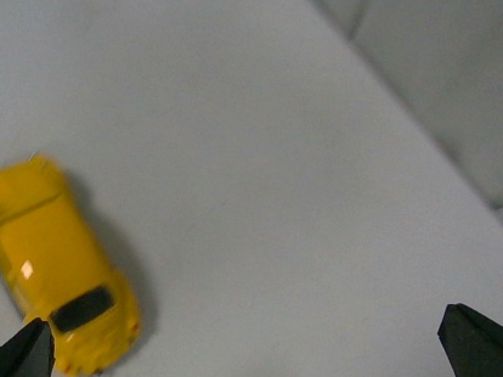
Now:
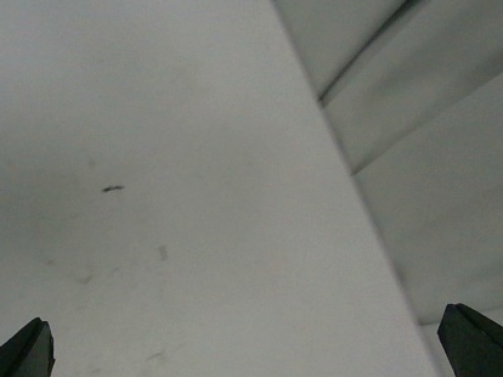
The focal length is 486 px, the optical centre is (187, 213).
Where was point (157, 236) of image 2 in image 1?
hidden
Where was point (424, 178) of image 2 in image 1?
[434, 3]
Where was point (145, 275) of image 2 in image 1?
hidden
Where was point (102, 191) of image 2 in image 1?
hidden
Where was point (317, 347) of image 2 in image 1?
[341, 287]
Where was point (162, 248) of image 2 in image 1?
hidden
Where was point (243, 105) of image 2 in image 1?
[172, 4]
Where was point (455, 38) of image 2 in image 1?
out of view
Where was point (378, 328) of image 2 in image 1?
[430, 233]
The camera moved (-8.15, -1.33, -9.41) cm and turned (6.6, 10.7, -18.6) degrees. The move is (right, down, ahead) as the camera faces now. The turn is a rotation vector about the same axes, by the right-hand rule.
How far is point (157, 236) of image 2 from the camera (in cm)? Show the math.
In image 1: hidden, so can't triangulate
Depth ≈ 32.7 cm
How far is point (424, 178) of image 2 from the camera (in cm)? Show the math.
In image 1: (434, 3)
Lens distortion: small
Without the rotation = (434, 3) rotated by (-6.6, -10.7, 18.6) degrees = (362, 144)
Shift in x = 362 - 424 = -62 px
Pixels from centre = 362 - 187 = 175 px
Depth = (focal length * move right - pixels from centre * move ahead) / shift = (486 * (-8.15) - 175 * (-9.41)) / (-62) = (-3960.9 - (-1646.75)) / (-62) = -2314.15 / (-62) = 37.3 cm
